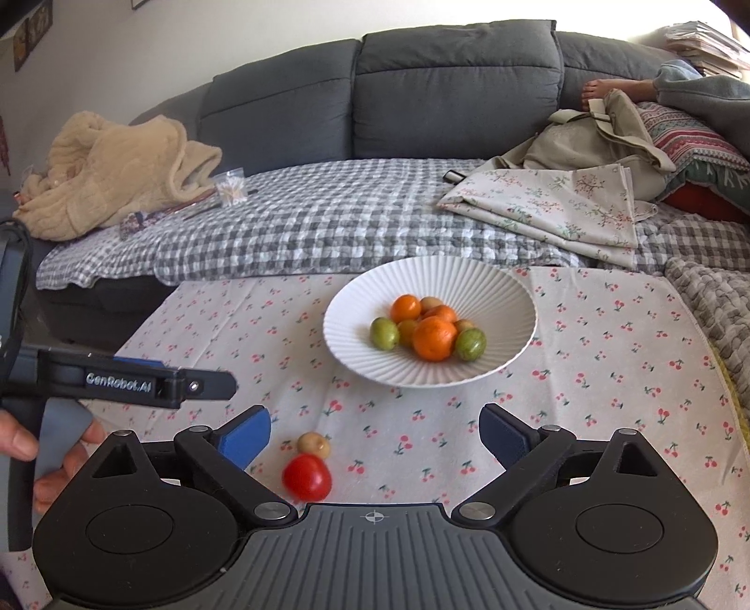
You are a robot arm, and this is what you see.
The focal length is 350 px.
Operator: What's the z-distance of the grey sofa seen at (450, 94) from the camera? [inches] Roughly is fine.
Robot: 29 inches.
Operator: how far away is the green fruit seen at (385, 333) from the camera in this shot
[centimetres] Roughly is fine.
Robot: 33 centimetres.
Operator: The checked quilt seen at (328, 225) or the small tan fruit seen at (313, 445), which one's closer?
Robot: The small tan fruit.
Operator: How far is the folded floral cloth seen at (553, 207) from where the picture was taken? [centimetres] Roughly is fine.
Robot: 48 centimetres.
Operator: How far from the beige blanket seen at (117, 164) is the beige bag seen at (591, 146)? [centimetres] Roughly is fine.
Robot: 138 centimetres.
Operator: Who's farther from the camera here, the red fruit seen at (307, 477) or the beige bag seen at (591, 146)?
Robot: The beige bag.
